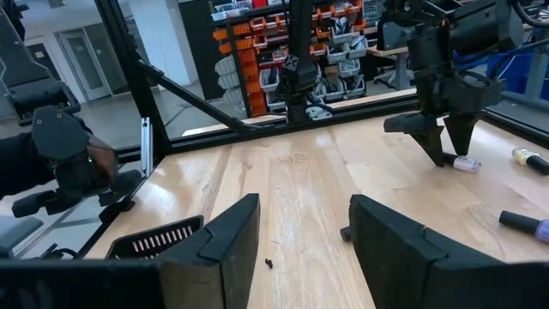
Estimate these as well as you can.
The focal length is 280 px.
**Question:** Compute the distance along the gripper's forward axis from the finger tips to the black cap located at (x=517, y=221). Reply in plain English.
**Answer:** Measured along the approach axis, the fingertips are short of the black cap located at (x=517, y=221) by 15.6 centimetres.

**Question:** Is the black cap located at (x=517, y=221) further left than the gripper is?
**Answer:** No

